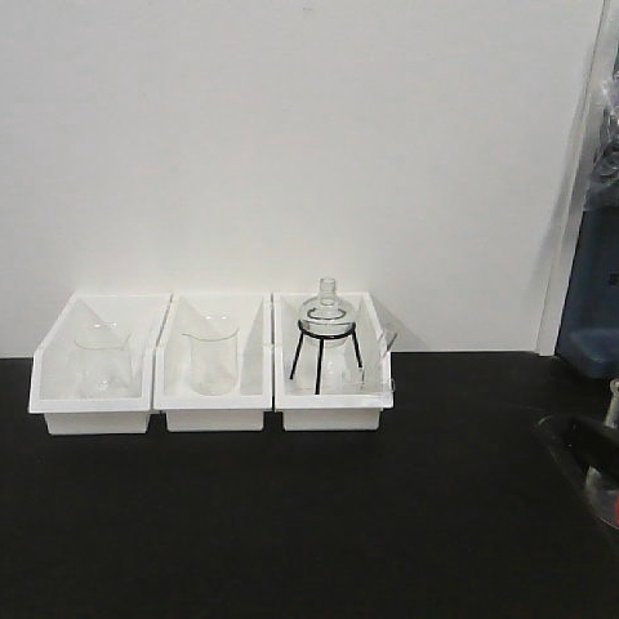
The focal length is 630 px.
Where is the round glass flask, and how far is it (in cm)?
(325, 325), 89.4 cm
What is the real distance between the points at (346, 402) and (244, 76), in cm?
46.8
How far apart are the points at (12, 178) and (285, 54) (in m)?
0.44
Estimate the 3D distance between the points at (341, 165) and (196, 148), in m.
0.21
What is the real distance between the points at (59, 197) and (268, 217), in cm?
31.4
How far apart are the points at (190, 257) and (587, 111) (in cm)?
61.6
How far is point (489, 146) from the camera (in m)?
0.93
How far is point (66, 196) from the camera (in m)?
0.95
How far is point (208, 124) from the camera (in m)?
0.91
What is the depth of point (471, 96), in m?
0.90
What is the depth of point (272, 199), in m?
0.95
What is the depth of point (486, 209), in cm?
96.8
